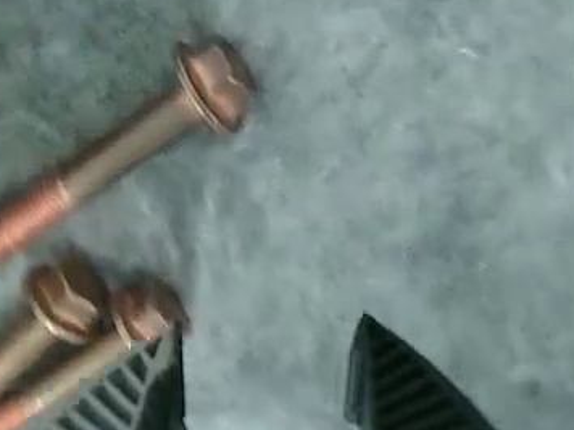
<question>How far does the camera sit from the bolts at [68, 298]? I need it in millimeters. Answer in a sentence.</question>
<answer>I'd say 170mm.</answer>
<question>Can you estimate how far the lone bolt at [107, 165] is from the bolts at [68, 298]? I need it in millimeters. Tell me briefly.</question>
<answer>34mm</answer>
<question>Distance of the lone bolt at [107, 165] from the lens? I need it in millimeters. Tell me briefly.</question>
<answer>Roughly 162mm.</answer>
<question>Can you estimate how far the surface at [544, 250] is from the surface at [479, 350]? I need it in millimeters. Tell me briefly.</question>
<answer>About 29mm apart.</answer>
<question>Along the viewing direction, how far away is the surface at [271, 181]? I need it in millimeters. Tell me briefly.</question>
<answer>About 164mm from the camera.</answer>
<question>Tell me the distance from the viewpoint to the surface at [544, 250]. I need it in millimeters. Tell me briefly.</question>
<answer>About 169mm.</answer>
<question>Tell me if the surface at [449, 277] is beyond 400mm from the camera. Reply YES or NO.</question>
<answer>NO</answer>
